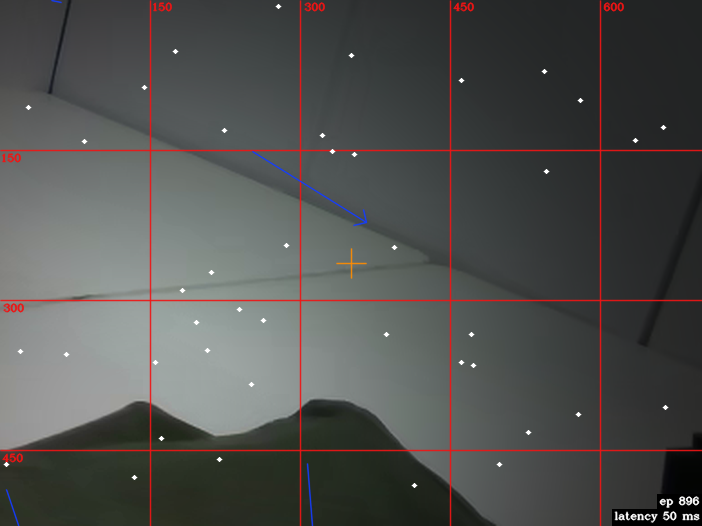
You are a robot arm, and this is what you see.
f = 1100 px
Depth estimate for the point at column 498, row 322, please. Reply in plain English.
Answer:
About 854 mm.
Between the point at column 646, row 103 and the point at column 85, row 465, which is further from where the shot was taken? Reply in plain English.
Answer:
The point at column 646, row 103, I'd say.
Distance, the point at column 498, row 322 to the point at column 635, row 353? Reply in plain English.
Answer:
I get 116 mm.
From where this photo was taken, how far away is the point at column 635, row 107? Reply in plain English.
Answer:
Looks like 906 mm.
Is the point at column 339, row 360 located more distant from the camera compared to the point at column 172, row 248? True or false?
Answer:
false
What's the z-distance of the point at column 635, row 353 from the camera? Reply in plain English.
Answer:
About 886 mm from the camera.
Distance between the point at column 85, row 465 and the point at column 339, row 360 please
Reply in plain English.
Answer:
It comes to 267 mm.
